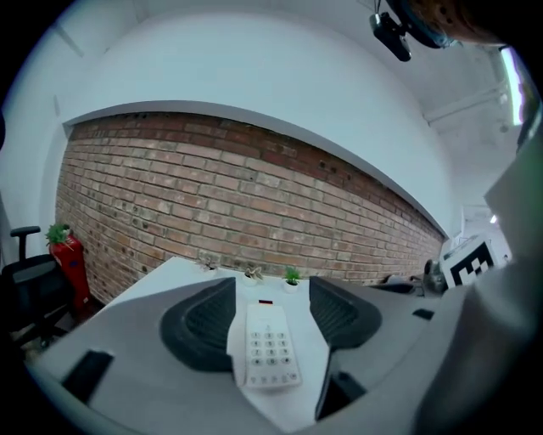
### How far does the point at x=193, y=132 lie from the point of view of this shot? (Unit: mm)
Its depth is about 503 millimeters.

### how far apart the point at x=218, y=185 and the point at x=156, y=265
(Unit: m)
Roughly 0.511 meters in a straight line.

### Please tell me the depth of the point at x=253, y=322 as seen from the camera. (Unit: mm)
The depth is 232 millimeters.

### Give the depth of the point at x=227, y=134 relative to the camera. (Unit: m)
The point at x=227, y=134 sits about 0.535 meters away.

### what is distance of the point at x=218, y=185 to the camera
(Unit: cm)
Roughly 54.1 centimeters.

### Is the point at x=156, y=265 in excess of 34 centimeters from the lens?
Yes.

